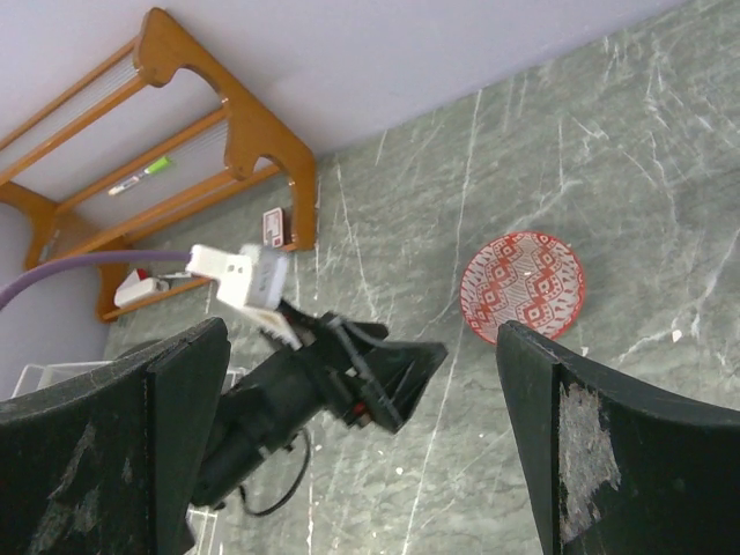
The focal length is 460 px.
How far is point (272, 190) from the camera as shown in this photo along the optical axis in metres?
0.777

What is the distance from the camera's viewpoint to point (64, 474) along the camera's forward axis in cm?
7.0

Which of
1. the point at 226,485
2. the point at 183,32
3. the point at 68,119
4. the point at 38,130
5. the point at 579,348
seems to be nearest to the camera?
the point at 226,485

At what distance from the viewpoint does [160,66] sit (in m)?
0.496

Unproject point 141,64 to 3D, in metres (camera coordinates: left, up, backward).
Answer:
(0.250, 0.222, -0.475)

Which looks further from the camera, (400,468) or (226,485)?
(400,468)

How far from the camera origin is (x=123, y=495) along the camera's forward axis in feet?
0.282

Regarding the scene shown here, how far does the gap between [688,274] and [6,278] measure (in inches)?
39.22

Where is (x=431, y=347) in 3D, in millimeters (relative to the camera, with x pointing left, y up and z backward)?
(-42, -58, -361)

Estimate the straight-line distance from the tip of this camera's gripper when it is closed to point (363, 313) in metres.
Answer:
0.437

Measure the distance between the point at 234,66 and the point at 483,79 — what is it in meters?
0.335

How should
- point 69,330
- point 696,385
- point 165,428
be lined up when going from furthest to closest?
point 69,330, point 696,385, point 165,428

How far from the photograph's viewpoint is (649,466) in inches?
2.70

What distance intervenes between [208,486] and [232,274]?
139mm

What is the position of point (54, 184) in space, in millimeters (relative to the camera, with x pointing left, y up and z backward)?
(570, 158, -792)

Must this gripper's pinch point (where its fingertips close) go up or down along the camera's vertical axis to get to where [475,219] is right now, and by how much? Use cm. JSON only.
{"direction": "up", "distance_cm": 8.4}

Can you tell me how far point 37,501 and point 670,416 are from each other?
3.70 inches

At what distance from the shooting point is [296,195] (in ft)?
2.208

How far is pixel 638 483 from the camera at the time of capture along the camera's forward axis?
0.234 feet

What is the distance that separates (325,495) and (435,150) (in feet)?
1.508

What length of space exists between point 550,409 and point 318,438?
0.487 metres

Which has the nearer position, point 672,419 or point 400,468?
point 672,419

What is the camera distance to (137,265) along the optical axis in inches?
35.87

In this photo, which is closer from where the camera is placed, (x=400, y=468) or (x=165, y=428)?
(x=165, y=428)

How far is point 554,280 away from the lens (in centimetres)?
46.1

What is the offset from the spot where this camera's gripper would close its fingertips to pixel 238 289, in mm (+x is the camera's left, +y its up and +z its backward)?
(89, 7, -151)

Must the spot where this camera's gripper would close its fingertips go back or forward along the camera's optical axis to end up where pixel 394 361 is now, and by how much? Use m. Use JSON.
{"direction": "forward", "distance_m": 0.190}
